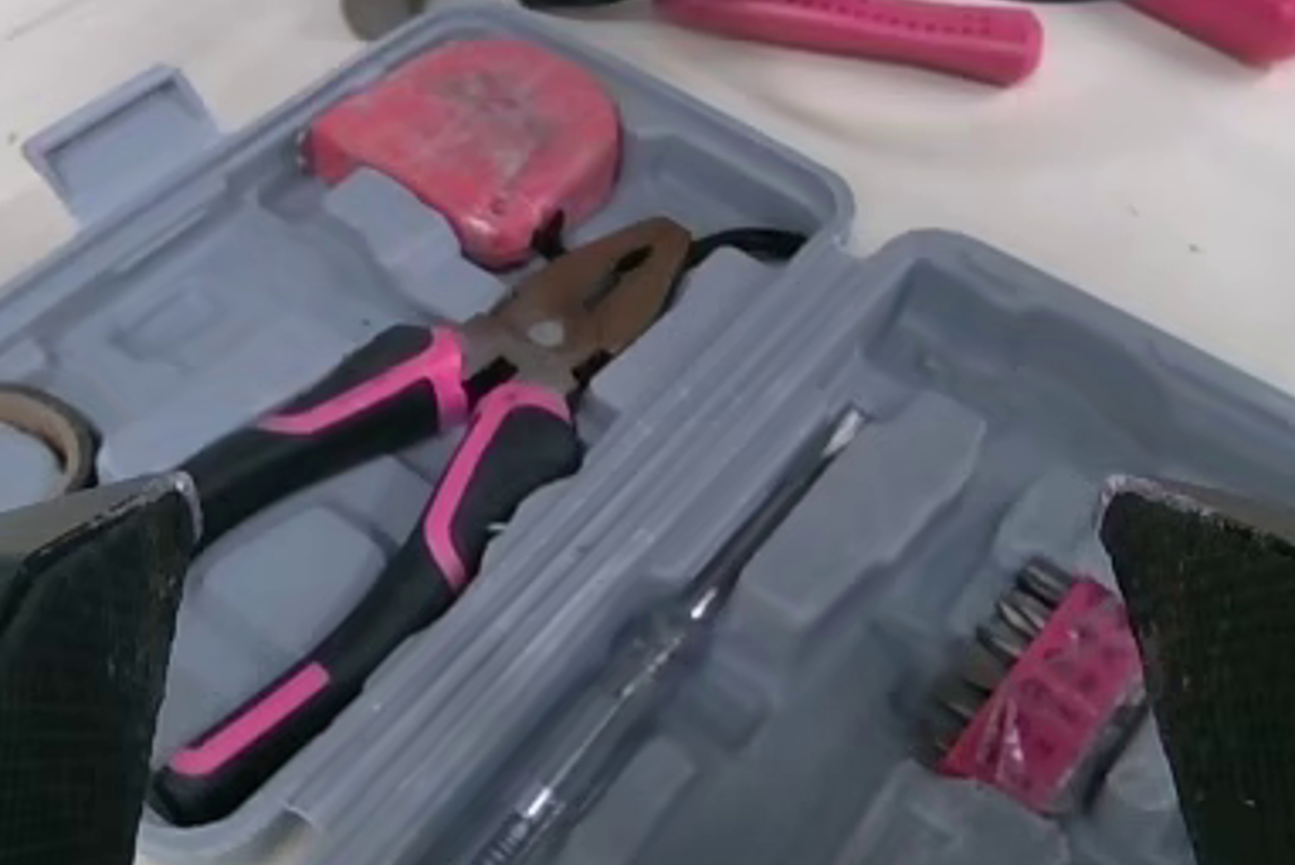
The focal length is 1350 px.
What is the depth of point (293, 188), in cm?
29.5
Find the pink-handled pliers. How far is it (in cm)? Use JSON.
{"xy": [506, 469], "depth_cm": 24.4}
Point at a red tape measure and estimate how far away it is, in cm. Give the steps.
Position in the image: (466, 147)
Opposite edges: (380, 82), (603, 205)
Span in the image = sqrt((603 - 380)**2 + (205 - 82)**2) = 255 px
Real span ~ 5.9 cm
Depth = focal length * real span / span in the image = 1350 * 5.9 / 255 = 31.2 cm
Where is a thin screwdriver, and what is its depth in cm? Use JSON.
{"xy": [632, 693], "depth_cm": 22.2}
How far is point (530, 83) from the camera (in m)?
0.31
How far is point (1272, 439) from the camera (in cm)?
25.5
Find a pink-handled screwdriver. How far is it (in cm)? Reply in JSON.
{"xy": [1252, 8], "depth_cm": 35.6}
